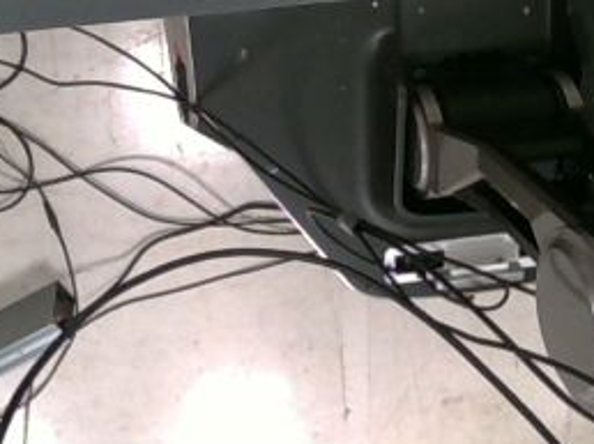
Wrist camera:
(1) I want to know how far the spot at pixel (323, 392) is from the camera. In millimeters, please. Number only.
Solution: 1854
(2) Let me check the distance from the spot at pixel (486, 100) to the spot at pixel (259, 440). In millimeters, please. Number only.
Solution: 1134
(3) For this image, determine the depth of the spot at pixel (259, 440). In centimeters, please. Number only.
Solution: 191.9
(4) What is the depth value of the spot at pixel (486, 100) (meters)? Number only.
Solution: 0.994
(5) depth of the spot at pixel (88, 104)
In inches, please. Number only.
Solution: 53.3
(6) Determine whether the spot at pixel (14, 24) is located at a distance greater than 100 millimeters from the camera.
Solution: yep
